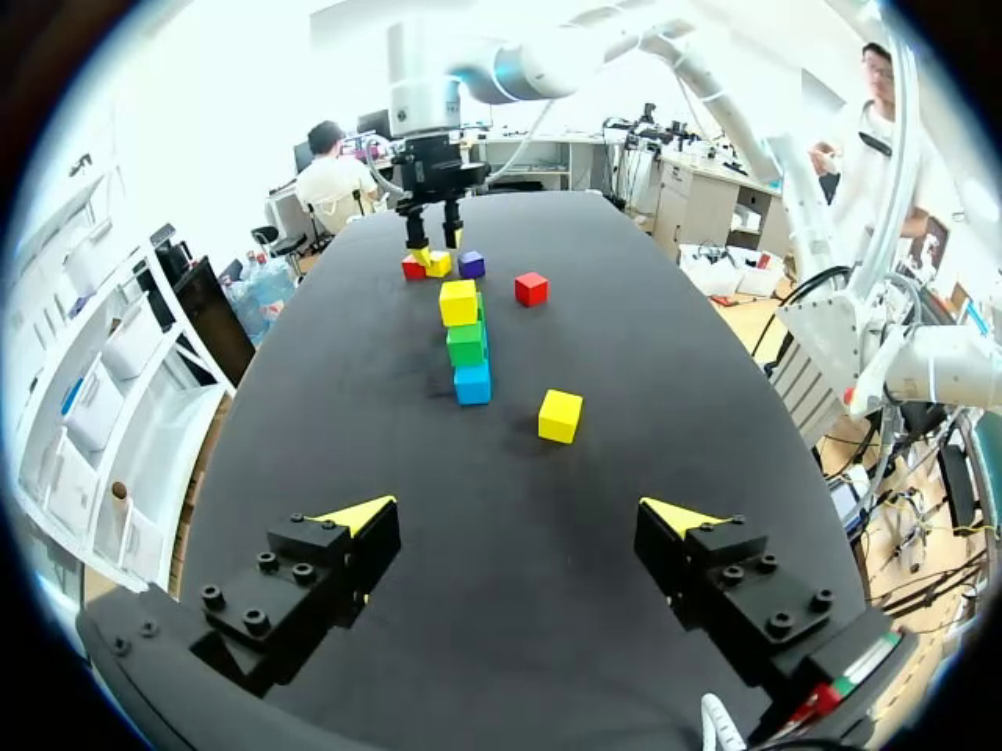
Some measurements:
How far is it from the yellow cube near (561, 407) over to the small red cube near (529, 285)?
7.5 inches or so.

Which is nearer to the camera, would you say: the green cube near (464, 340) or the purple cube near (472, 262)?
Pretty sure it's the green cube.

For my lab report, what is the width of the yellow cube near (561, 407)?
1.3 inches wide.

How far back from the lens is the small red cube near (529, 285)?
The camera is 15.8 inches from the small red cube near (529, 285).

Estimate depth: the yellow cube near (561, 407).
The depth is 10.9 inches.

